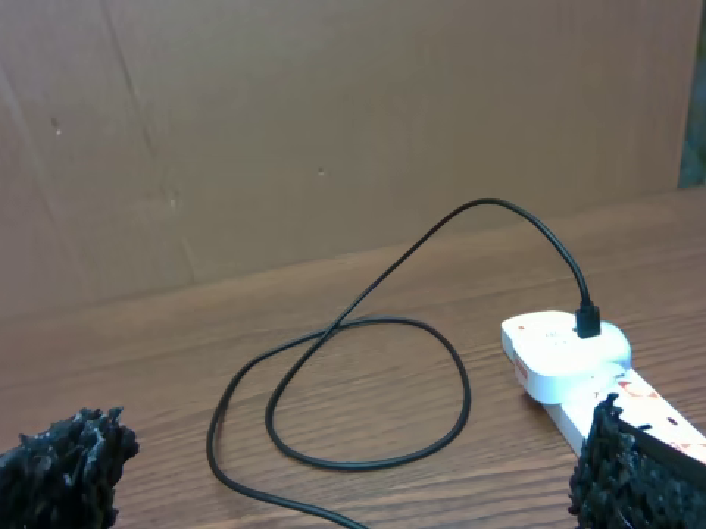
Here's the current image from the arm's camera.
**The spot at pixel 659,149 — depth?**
62.3cm

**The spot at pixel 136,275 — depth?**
63.2cm

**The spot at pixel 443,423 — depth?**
34.1cm

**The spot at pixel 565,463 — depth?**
29.5cm

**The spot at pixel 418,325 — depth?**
45.7cm

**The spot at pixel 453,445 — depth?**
32.2cm

